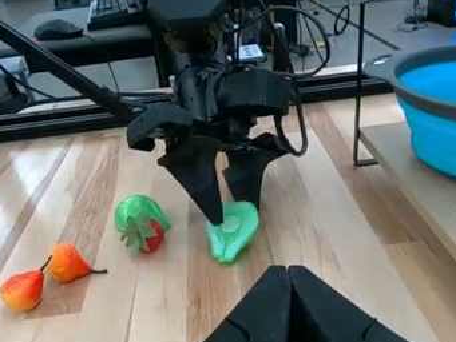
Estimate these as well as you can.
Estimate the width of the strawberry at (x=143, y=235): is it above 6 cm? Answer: no
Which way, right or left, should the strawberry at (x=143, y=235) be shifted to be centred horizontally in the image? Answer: right
